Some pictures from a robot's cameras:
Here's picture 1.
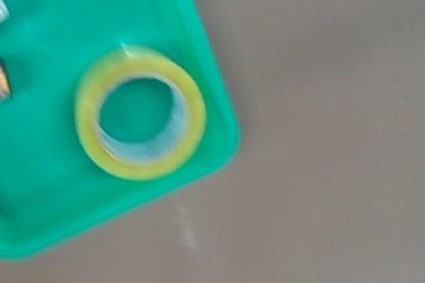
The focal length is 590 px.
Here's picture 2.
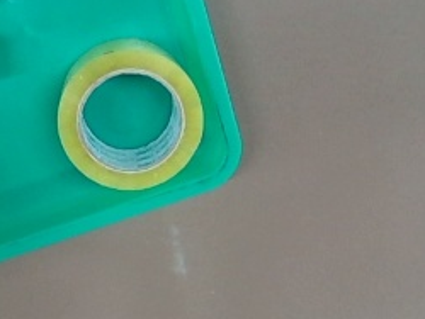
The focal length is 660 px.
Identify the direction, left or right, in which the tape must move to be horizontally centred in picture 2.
right
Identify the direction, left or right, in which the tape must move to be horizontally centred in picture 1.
right
